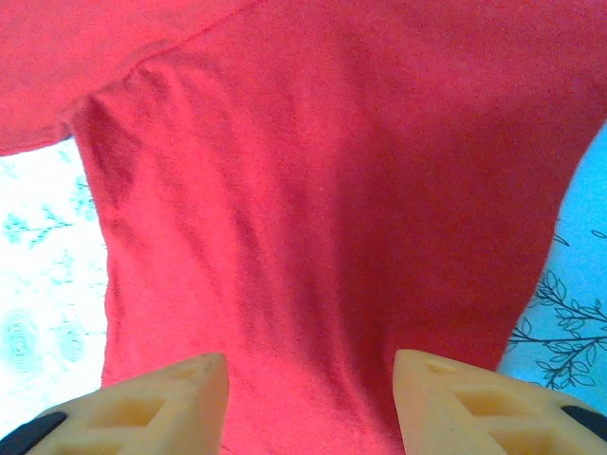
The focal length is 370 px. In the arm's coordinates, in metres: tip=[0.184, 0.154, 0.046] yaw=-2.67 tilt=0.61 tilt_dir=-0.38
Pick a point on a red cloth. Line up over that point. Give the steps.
Red cloth: at (329, 180)
Where the gripper would land: (351, 333)
Offset right in the image ≈ -0.007 m
Offset up in the image ≈ 0.052 m
Image right, in the arm's axes = (cos(yaw), sin(yaw)) = (cos(-2.67), sin(-2.67)) = (-0.891, -0.454)
Image up, in the arm's axes = (-sin(yaw), cos(yaw)) = (0.454, -0.891)
Move = offset right · image right + offset up · image up = -0.007 · (-0.891, -0.454) + 0.052 · (0.454, -0.891) = (0.030, -0.043) m
Goal = tip + move = (0.184, 0.154) + (0.030, -0.043) = (0.214, 0.111) m
Length of the move = √(0.030² + (-0.043)²) = 0.052 m
Lined up to begin with (within 0.02 m)? 0.052 ≥ 0.02, so no
